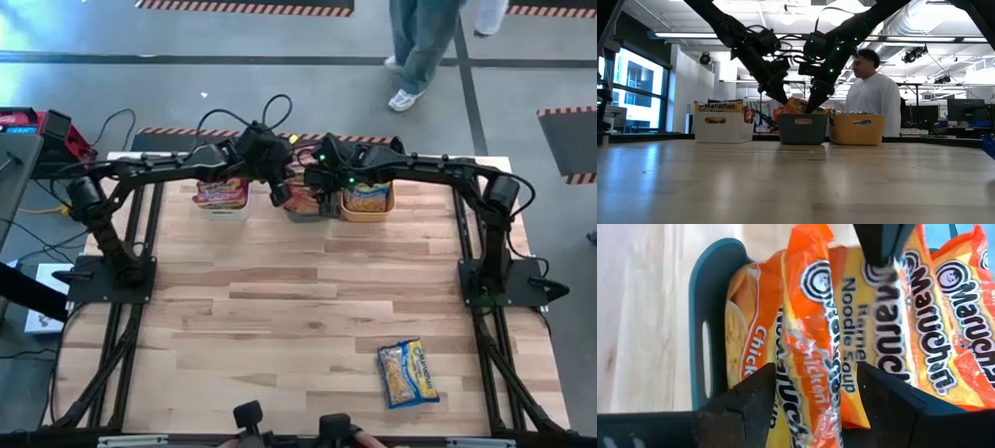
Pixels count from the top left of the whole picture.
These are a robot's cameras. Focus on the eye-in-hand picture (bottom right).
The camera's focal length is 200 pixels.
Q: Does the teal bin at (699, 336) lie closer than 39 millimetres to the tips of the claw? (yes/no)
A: no
